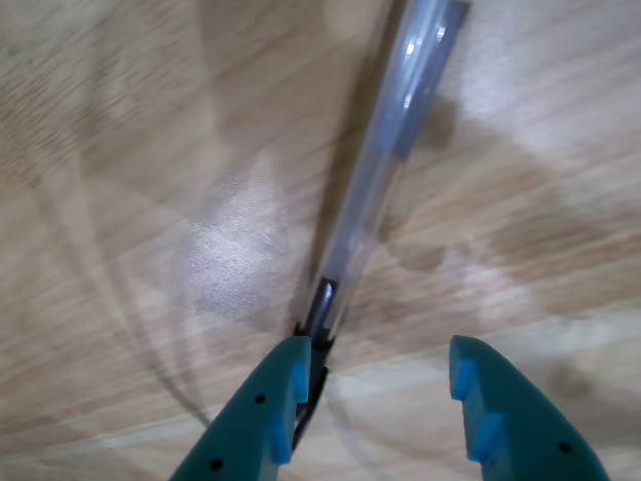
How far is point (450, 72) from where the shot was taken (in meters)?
0.132

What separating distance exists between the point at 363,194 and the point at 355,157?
16mm

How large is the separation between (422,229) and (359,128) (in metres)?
0.051

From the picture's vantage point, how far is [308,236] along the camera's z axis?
0.172 metres

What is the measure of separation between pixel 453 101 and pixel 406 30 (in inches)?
1.18

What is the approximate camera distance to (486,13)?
0.123 metres

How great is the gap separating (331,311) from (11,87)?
183 mm

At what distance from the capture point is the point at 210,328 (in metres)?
0.208

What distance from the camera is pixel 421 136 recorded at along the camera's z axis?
0.469 ft

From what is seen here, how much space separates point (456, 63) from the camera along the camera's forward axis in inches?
5.16

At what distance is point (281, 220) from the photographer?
0.170m

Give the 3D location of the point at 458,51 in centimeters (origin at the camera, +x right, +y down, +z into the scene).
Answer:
(4.6, -6.3, 12.9)

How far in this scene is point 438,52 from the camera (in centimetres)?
12.5

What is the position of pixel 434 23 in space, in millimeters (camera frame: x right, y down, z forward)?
(35, -68, 120)
